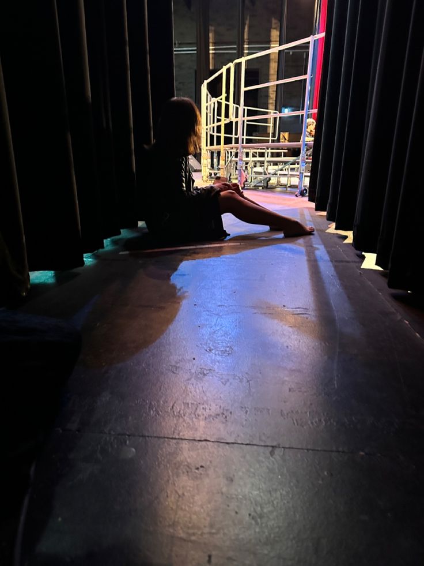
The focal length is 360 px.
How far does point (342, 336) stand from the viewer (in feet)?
3.16

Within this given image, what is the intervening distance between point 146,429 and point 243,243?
1387mm

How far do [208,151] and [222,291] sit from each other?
489cm

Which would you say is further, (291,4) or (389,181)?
(291,4)

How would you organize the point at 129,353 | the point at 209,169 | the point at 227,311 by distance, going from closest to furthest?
the point at 129,353
the point at 227,311
the point at 209,169

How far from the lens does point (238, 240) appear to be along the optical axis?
1981 mm

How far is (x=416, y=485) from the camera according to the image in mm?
536

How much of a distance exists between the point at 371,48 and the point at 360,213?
0.83 m

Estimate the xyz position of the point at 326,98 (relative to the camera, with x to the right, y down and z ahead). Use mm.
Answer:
(669, -1078, 2129)

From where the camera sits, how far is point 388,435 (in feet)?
2.06

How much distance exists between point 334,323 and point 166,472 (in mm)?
659

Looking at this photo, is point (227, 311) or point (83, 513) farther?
point (227, 311)

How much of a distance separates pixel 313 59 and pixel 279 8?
6467 millimetres

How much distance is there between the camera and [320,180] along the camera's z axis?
2195 millimetres

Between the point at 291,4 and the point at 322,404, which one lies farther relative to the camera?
the point at 291,4

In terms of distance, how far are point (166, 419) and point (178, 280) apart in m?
0.76

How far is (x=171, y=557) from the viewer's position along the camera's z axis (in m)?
0.44

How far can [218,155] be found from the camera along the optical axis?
852cm

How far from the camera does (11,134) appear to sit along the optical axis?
1.16 metres

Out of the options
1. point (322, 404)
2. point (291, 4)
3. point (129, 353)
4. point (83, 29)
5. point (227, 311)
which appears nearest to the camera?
point (322, 404)

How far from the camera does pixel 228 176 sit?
18.2 ft

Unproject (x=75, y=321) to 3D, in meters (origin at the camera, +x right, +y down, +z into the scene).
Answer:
(-0.39, 0.11, 1.05)

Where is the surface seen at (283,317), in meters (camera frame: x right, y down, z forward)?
(0.21, 0.10, 1.07)
